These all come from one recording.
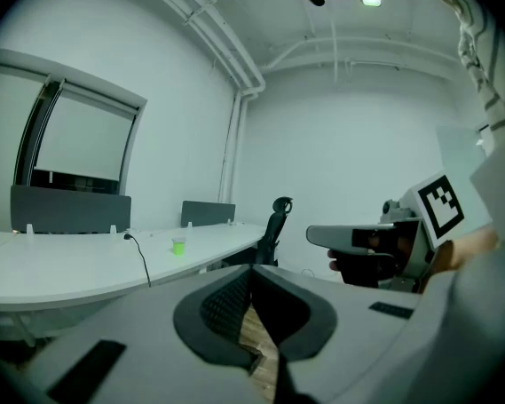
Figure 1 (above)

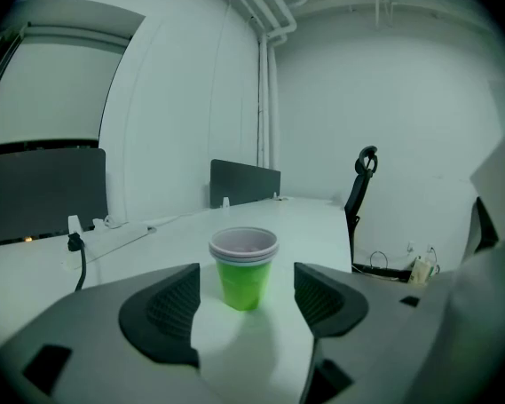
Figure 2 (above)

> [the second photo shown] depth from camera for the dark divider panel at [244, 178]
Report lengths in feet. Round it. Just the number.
3
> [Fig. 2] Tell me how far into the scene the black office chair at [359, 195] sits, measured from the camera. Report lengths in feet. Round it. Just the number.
2
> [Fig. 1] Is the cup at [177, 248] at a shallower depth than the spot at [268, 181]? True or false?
True
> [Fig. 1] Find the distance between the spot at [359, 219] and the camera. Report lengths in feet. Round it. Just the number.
4
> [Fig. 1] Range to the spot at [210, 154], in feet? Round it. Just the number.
5
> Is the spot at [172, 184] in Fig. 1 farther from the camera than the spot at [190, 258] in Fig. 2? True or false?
True
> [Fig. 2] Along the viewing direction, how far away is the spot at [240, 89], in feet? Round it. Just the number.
3
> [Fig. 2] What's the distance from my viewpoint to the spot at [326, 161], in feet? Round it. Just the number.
4
